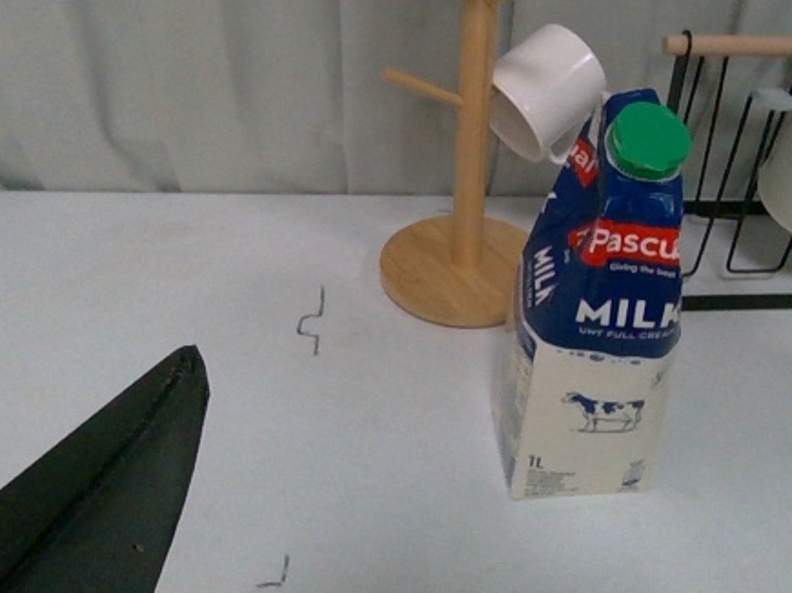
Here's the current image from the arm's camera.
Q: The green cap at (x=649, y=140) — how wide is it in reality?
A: 0.030m
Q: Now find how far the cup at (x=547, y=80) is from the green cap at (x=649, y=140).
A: 0.194m
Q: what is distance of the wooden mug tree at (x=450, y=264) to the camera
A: 0.535m
